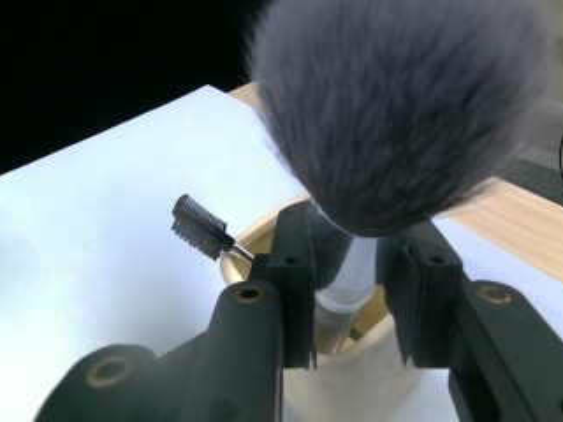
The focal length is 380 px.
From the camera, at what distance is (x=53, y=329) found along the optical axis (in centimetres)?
29.1

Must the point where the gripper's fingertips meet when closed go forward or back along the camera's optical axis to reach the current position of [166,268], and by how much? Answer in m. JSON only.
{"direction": "forward", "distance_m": 0.207}

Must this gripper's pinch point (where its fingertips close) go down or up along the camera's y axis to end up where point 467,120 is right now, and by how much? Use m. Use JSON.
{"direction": "up", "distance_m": 0.021}

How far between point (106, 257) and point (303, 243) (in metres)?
0.30

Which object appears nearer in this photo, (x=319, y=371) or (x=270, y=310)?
(x=270, y=310)

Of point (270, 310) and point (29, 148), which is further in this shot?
point (29, 148)

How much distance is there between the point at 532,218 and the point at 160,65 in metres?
0.78

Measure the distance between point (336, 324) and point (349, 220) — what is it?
0.06 metres

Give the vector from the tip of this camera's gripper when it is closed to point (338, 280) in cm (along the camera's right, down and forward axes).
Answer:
(-0.5, 0.9, -1.9)

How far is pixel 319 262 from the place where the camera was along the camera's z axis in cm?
9.0

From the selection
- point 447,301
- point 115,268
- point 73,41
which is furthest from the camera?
point 73,41

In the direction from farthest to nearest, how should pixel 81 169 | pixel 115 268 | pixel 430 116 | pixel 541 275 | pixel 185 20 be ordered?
pixel 185 20 → pixel 81 169 → pixel 115 268 → pixel 541 275 → pixel 430 116

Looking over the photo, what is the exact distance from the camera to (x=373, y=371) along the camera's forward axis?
0.458ft

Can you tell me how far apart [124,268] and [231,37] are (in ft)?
2.50

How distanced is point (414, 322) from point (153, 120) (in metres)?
0.49

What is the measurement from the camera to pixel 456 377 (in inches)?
2.76

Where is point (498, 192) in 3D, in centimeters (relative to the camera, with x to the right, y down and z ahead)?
(20.9, -1.8, 34.9)

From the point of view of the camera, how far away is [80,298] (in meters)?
0.31

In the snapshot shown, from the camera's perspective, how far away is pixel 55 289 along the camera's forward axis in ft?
1.05

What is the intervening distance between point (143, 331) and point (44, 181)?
25.3 centimetres

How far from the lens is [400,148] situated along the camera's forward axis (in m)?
0.06

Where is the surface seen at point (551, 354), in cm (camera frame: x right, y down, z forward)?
(3.9, 2.1, 5.2)

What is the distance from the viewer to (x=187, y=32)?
2.803 feet

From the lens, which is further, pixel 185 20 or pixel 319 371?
pixel 185 20

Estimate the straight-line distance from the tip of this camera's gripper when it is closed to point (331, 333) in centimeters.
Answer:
3.6

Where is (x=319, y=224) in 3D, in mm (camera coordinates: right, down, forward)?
(9, 3, 90)

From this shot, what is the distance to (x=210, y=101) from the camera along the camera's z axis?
20.53 inches
